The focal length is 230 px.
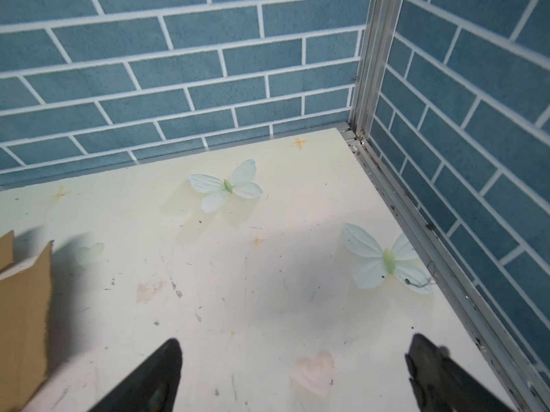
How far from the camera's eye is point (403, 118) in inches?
13.88

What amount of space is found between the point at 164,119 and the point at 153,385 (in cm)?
39.9

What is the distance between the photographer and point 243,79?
0.380 m

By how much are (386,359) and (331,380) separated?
54 millimetres

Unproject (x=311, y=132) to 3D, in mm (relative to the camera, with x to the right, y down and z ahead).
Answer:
(70, -124, 425)

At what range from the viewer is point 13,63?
318mm

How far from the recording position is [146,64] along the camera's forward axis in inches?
13.46

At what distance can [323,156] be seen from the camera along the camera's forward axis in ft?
1.260

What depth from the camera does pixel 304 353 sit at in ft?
0.705

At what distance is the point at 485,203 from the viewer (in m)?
0.244

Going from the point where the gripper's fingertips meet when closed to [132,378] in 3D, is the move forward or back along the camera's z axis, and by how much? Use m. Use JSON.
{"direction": "back", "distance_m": 0.018}

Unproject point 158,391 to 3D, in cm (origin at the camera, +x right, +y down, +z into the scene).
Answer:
(-3.8, 5.8, 7.8)

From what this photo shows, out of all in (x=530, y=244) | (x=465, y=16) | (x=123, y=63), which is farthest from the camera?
(x=123, y=63)

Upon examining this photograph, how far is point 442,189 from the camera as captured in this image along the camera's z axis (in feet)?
0.987

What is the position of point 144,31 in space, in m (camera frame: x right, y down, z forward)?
(-0.164, -0.207, 0.317)

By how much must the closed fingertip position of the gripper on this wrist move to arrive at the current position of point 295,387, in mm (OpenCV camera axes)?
(12, 97, 108)

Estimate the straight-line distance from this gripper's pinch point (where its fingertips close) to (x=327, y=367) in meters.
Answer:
0.149

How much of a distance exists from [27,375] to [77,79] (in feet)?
1.074

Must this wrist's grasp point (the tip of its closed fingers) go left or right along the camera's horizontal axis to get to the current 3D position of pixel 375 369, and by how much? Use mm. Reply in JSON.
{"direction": "right", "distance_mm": 87}

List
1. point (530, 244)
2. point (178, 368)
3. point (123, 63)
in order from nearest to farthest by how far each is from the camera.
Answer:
point (178, 368) → point (530, 244) → point (123, 63)

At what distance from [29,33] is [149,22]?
13.1 centimetres

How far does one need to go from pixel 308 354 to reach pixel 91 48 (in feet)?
1.394

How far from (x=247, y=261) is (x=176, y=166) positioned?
212mm

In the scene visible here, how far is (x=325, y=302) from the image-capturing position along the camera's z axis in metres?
0.242

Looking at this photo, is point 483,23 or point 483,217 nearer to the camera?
point 483,23

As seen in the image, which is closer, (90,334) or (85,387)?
(85,387)
